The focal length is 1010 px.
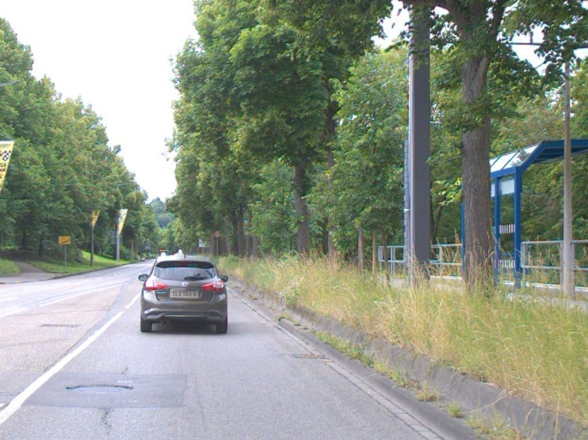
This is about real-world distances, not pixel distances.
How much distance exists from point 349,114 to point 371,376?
14808mm

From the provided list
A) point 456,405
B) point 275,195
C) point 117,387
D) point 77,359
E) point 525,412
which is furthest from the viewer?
point 275,195

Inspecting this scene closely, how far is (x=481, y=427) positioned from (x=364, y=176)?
18515mm

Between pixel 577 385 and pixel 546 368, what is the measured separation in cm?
43

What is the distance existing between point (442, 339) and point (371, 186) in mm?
14369

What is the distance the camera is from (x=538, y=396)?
8.42 metres

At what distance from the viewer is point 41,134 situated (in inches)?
2996

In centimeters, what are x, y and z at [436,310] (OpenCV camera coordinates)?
(168, 102, 1211)

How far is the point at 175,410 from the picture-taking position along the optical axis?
9.93m

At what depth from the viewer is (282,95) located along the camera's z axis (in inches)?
1194

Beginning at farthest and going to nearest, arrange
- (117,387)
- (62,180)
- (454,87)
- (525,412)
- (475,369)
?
1. (62,180)
2. (454,87)
3. (117,387)
4. (475,369)
5. (525,412)

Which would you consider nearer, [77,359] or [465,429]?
[465,429]

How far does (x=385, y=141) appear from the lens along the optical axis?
83.5 ft

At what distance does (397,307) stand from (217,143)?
28.0 meters

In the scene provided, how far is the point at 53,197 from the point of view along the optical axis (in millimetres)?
78708

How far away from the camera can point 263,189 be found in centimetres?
5002

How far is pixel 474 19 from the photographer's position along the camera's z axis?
16837 millimetres

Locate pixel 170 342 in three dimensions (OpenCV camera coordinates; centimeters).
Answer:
(-221, 210, 1799)

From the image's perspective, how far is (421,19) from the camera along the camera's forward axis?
58.1 ft

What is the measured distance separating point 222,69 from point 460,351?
814 inches

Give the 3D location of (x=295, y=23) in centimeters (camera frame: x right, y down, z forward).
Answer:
(2, -346, 1885)

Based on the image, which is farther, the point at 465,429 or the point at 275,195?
the point at 275,195
